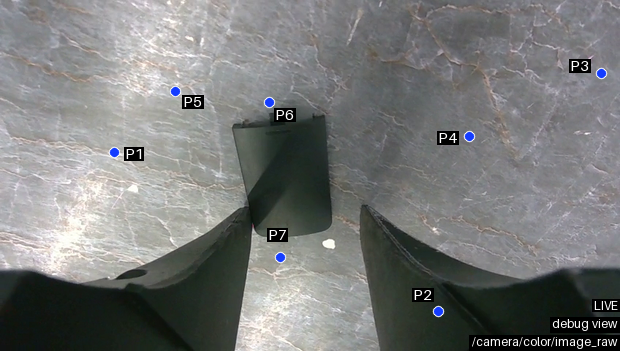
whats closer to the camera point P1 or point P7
point P1
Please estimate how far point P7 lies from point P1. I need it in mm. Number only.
93
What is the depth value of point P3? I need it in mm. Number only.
127
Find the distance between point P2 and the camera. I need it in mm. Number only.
60
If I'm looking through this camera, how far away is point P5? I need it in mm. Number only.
125
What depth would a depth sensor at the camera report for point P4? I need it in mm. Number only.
138
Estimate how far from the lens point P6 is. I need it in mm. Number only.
129
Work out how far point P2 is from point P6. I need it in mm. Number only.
97
